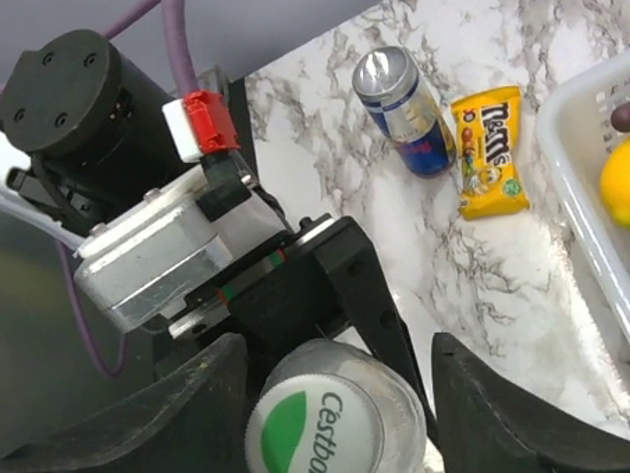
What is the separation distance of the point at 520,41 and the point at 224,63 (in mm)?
391

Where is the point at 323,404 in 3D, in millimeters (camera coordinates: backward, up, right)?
(-124, -39, 2)

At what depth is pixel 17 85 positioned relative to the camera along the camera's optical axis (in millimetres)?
241

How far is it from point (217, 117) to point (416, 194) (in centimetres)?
38.4

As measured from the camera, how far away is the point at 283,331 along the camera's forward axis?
237 millimetres

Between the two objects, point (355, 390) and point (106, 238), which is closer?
point (355, 390)

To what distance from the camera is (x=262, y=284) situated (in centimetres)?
21.1

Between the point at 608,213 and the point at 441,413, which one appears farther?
the point at 608,213

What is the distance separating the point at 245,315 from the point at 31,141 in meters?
0.106

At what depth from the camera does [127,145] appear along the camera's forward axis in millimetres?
228

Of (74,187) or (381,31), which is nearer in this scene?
(74,187)

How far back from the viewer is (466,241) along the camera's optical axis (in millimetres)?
487

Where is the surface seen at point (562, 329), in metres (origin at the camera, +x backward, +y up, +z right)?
(-0.417, -0.074, 0.198)

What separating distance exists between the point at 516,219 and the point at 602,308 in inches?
4.21

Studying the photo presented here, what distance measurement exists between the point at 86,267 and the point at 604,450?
141 millimetres

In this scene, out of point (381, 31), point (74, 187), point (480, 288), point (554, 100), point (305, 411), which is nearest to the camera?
point (305, 411)

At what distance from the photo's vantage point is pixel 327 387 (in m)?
0.126

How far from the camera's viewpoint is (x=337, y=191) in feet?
1.905

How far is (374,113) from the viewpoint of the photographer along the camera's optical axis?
1.461ft

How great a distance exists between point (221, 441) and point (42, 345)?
68.2 cm

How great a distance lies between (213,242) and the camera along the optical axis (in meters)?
0.165

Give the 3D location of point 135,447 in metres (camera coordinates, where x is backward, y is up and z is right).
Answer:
(-0.077, -0.030, -0.025)

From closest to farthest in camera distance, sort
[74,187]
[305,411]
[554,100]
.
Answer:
[305,411], [74,187], [554,100]
